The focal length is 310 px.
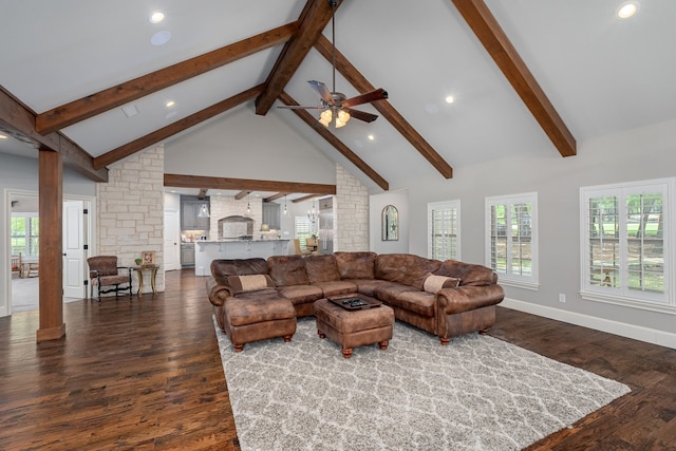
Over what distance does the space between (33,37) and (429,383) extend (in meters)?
4.34

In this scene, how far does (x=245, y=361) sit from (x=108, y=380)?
1.23 m

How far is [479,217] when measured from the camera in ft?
19.8

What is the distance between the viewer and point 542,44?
11.8 feet

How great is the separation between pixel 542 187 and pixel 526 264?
130 centimetres

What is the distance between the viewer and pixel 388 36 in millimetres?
4488

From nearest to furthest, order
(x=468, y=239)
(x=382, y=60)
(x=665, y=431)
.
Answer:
1. (x=665, y=431)
2. (x=382, y=60)
3. (x=468, y=239)

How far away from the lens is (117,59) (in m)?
3.23

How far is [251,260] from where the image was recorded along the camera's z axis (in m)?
5.18

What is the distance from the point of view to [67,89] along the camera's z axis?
326cm

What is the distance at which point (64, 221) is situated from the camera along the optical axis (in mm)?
6426

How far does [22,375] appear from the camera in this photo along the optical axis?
3002 mm

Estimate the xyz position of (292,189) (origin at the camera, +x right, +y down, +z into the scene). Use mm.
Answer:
(-1223, -956, 8289)

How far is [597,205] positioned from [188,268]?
38.3 feet

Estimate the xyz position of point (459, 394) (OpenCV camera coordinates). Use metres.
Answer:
(1.02, 1.41, 2.60)

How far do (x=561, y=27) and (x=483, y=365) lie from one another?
367 centimetres

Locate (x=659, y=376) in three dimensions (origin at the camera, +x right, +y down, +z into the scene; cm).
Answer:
(303, 142, 293)

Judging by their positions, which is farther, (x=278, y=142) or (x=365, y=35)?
(x=278, y=142)

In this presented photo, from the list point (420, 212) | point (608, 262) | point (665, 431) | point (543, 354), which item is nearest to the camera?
point (665, 431)

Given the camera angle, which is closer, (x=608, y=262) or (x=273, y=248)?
(x=608, y=262)

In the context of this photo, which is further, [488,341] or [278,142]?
[278,142]

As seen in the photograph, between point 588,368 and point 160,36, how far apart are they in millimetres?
5521

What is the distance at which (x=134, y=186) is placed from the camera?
666cm
